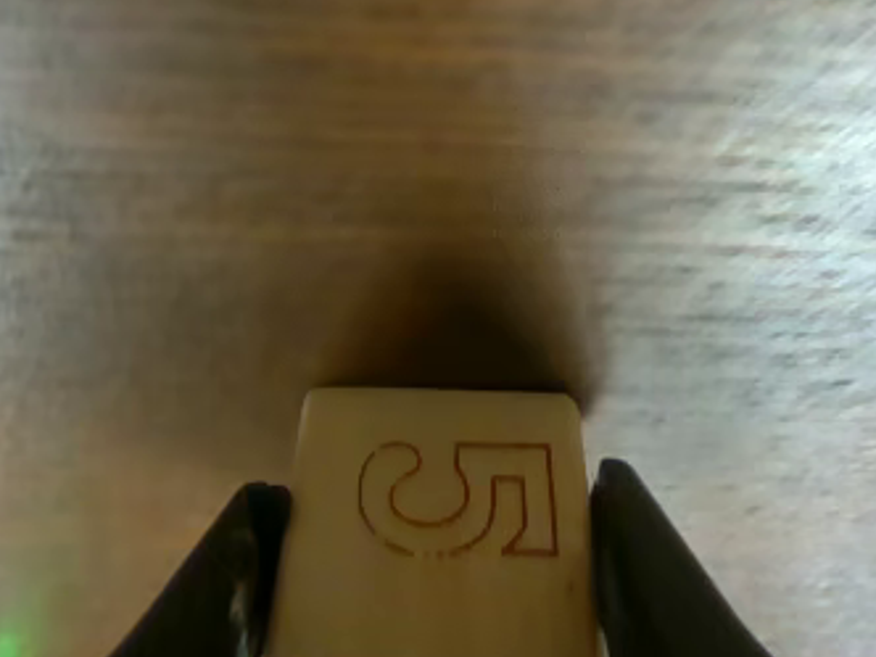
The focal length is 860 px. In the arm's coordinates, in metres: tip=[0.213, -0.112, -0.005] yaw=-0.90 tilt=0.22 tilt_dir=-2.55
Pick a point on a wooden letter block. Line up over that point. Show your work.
Wooden letter block: at (436, 568)
Spot straight below the gripper: (411, 462)
Error right in the picture ≈ 0.002 m
Error up in the picture ≈ 0.017 m, after correcting for the viewing angle (in raw pixels, the point is below the landing spot)
Picture right, in the arm's axes = (cos(yaw), sin(yaw)) = (cos(-0.90), sin(-0.90)) = (0.622, -0.783)
Picture up, in the arm's axes = (-sin(yaw), cos(yaw)) = (0.783, 0.622)
Move = error right × picture right + error up × picture up = 0.002 × (0.622, -0.783) + 0.017 × (0.783, 0.622) = (0.015, 0.009) m
New position = tip + move = (0.213, -0.112) + (0.015, 0.009) = (0.228, -0.103) m
Length of the move = √(0.015² + 0.009²) = 0.017 m
Already lined up (within 0.02 m)? 0.017 < 0.02, so yes
